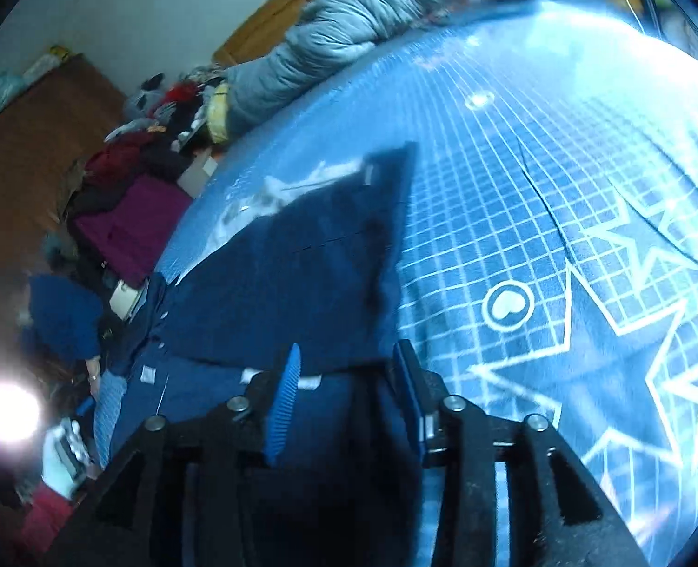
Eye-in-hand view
Please determine how far apart the point at (x=284, y=45) and the point at (x=128, y=248) are. Give it in millimetres. Roughly is fine.
1095 millimetres
Estimate the camera's range to the point at (x=128, y=248). Give it in millimetres. Roughly is fine.
941 millimetres
Order the point at (x=137, y=137) and the point at (x=439, y=431) by distance to the camera: which is closest?
the point at (x=439, y=431)
